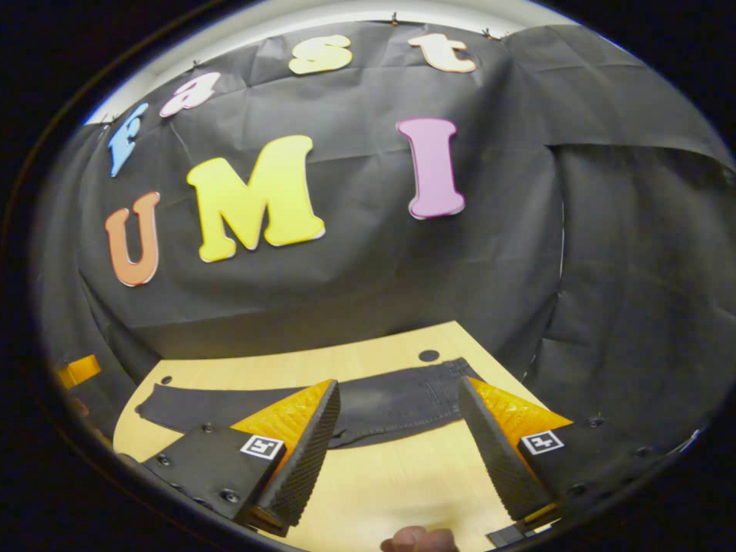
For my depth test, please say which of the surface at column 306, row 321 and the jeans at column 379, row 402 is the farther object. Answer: The surface at column 306, row 321.
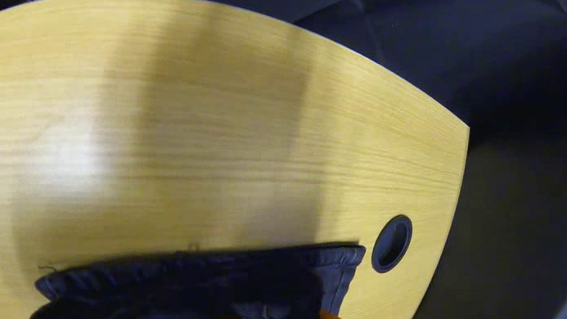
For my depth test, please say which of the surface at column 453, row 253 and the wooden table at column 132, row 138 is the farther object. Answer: The surface at column 453, row 253.
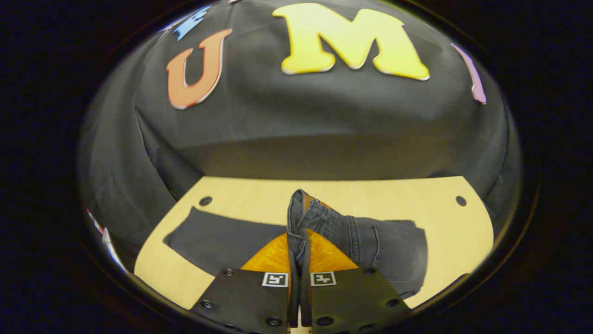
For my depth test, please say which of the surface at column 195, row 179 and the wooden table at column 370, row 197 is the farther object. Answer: The surface at column 195, row 179.
